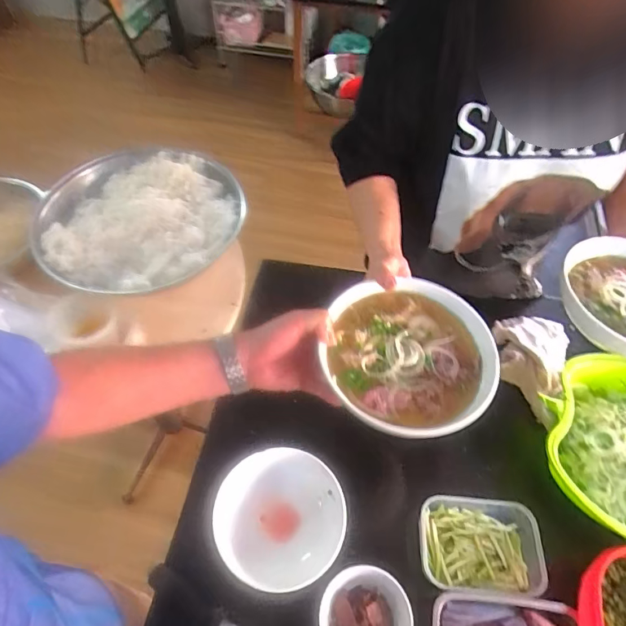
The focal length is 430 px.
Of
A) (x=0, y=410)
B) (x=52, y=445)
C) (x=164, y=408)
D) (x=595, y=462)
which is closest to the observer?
(x=0, y=410)

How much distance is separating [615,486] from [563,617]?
7.77 inches

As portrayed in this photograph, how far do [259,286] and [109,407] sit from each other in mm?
554

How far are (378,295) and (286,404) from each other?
0.42m

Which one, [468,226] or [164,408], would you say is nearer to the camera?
[164,408]

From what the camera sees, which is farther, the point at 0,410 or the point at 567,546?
the point at 567,546

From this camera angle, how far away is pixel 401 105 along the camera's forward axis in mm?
785

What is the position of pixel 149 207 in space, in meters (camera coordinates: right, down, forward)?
(-0.285, -0.183, 0.756)

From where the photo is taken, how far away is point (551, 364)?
74.2 cm

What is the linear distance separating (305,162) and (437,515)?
6.170 ft

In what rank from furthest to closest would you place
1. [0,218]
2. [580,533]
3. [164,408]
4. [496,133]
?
[0,218], [580,533], [496,133], [164,408]

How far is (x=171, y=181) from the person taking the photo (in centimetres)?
81.7

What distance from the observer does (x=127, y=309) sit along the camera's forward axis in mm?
797

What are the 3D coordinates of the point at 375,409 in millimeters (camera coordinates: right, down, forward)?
(66, 102, 456)

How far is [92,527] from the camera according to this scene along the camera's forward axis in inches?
48.74

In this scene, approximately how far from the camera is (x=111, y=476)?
50.50 inches

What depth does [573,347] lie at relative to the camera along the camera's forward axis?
80.7 cm

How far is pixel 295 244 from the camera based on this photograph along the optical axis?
1.76 metres

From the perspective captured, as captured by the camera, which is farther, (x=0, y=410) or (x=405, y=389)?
(x=405, y=389)

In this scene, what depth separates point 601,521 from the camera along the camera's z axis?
0.56 m

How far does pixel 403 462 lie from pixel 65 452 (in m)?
1.01

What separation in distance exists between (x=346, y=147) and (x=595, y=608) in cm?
81.1

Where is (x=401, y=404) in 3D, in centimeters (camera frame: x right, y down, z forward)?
(9.4, 9.6, 45.9)
